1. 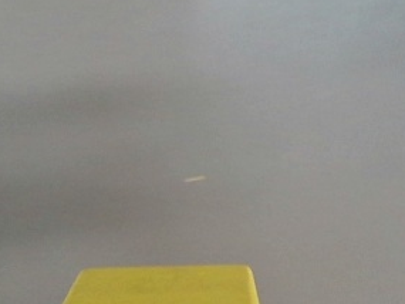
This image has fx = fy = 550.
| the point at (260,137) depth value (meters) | 0.508 |
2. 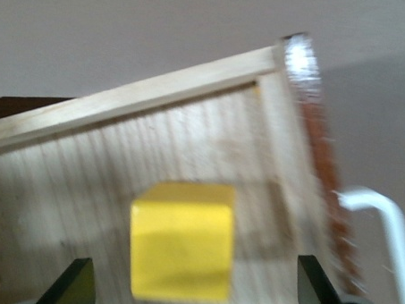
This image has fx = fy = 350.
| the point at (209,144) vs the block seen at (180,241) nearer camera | block seen at (180,241) |
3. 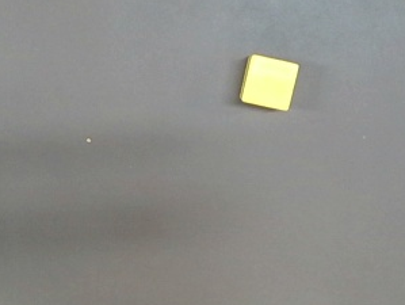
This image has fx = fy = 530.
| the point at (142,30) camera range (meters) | 0.578 |
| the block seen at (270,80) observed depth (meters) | 0.548 |
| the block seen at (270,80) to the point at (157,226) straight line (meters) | 0.216 |
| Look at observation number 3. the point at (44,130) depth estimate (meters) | 0.601 |
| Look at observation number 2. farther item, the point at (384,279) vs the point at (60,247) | point at (384,279) |
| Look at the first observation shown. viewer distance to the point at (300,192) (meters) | 0.519 |
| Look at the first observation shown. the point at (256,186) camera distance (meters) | 0.518 |
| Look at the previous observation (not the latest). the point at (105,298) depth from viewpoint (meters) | 0.215 |
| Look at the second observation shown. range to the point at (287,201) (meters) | 0.164 |
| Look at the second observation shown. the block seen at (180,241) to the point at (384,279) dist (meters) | 0.252 |
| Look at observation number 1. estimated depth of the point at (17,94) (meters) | 0.500 |
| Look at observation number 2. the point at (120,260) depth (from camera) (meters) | 0.209 |
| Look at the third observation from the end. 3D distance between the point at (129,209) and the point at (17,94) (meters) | 0.148 |
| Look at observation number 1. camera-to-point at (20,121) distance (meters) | 0.506 |
